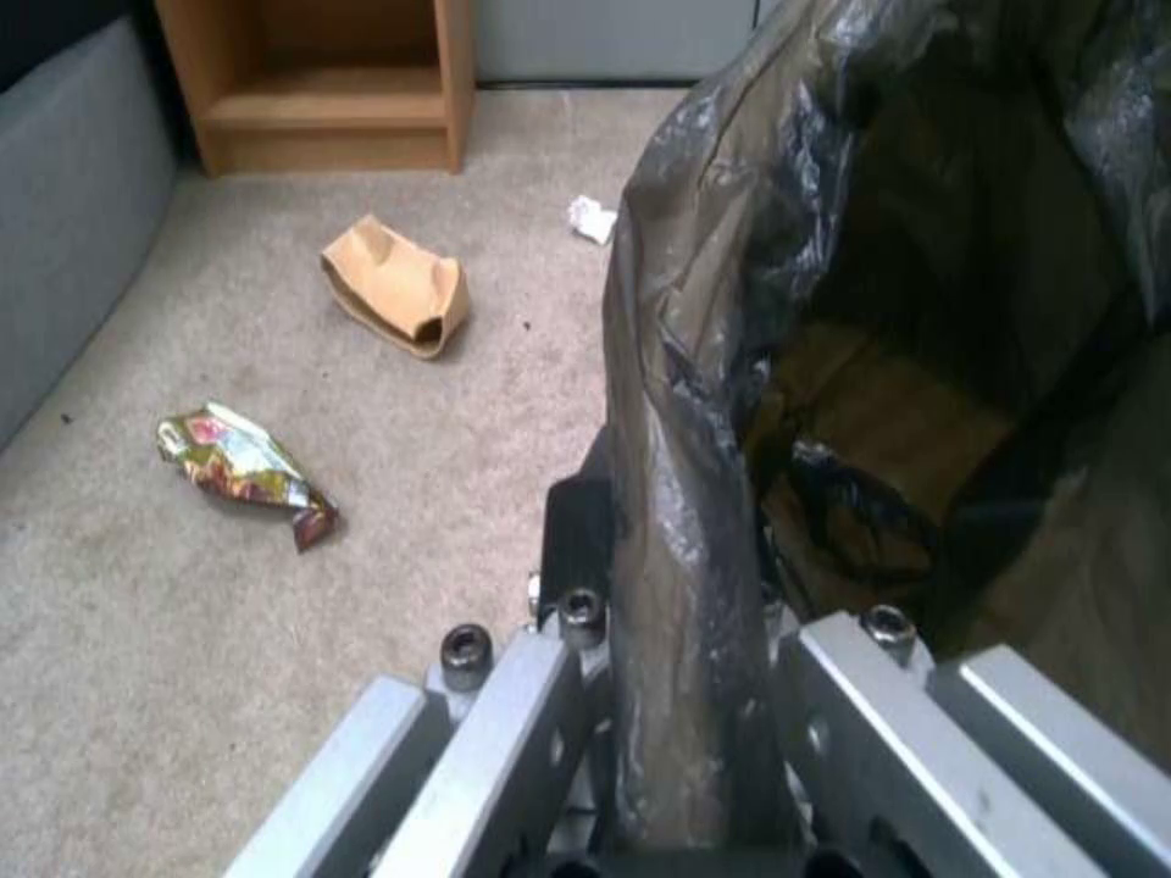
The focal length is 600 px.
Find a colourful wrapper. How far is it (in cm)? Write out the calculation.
Position in the image: (245, 471)
Opposite edges: (231, 501), (271, 437)
Span in the image = √((271 − 231)² + (501 − 437)²) = 75 px
Actual span ≈ 6.7 cm
Distance = focal length × actual span ÷ span in the image = 600 × 6.7 ÷ 75 = 53.6 cm
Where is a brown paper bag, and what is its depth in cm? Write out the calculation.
Position in the image: (394, 287)
Opposite edges: (330, 243), (462, 323)
Span in the image = √((462 − 330)² + (323 − 243)²) = 154 px
Actual span ≈ 18.0 cm
Distance = focal length × actual span ÷ span in the image = 600 × 18.0 ÷ 154 = 70.1 cm
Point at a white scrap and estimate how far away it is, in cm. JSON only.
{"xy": [593, 220], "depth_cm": 83.3}
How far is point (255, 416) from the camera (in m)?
0.611
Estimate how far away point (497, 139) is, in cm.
102.8
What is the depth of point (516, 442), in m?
0.593
